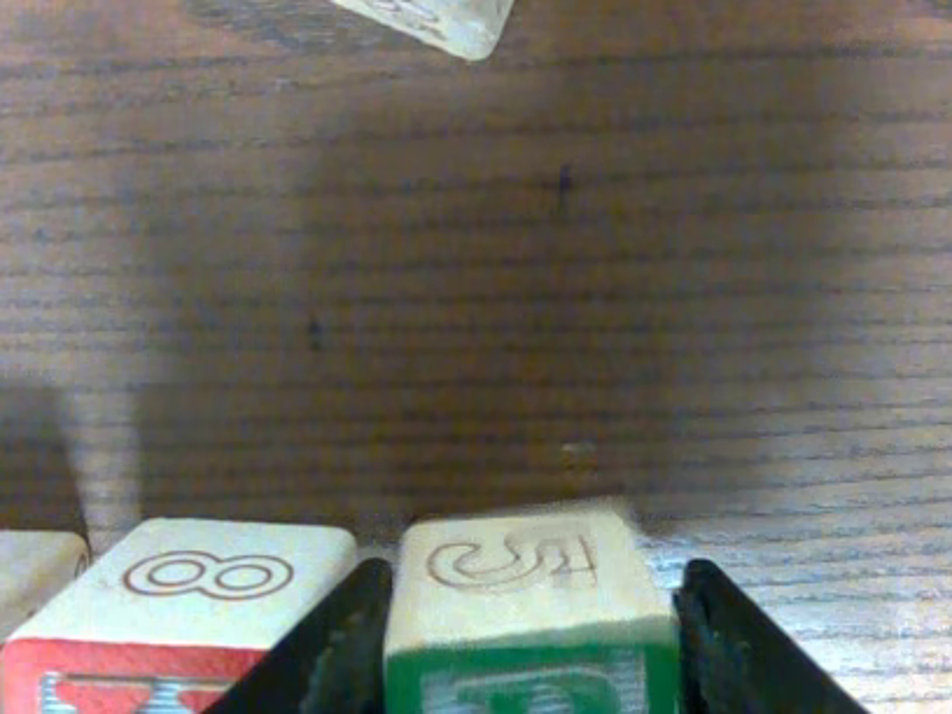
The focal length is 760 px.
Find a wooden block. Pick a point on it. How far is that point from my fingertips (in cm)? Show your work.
Where the fingertips would meet: pixel (520, 605), depth ≈ 9.5 cm
Wooden block: pixel (530, 652), depth ≈ 7.3 cm
Forward = object depth − fingertip depth = 7.3 − 9.5 = -2.2 cm
Right of the fingertips ≈ 0.1 cm
Down from the fingertips ≈ -0.3 cm
Total distance = √(forward² + right² + down²) = √((-2.2)² + 0.1² + (-0.3)²) = 2.2 cm
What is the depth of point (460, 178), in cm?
9.8
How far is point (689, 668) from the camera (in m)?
0.074
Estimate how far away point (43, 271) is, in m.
0.098
